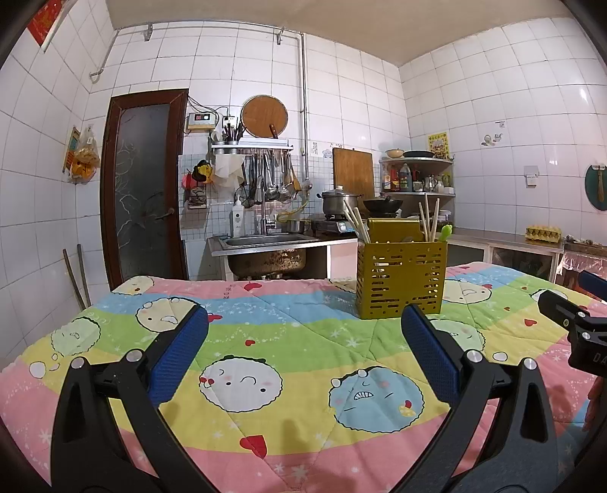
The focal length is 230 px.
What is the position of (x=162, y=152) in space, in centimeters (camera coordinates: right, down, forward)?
(-99.1, -62.8, 134.8)

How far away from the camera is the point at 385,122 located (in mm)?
2116

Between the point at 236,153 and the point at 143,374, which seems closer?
the point at 143,374

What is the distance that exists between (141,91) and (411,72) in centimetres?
276.8

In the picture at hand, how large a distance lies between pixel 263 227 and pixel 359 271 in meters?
1.306

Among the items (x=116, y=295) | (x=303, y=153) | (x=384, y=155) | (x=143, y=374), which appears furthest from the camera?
(x=384, y=155)

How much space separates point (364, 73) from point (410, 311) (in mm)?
2651

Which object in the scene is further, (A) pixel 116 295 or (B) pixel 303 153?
(B) pixel 303 153

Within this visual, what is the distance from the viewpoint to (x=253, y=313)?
0.387 metres

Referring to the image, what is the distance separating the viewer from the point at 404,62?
6.637ft

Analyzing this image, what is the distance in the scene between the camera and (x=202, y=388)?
19.7 centimetres

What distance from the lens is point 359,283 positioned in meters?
0.397

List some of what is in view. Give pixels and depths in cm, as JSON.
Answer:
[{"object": "quilted desk", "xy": [265, 341], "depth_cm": 30.5}]

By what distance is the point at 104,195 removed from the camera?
1.189 m

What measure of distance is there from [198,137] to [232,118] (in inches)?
11.04

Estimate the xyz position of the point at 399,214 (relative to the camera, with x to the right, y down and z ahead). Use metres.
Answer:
(0.886, -0.255, 2.039)

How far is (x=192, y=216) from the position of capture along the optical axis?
1488 mm

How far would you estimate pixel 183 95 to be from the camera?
1.318m
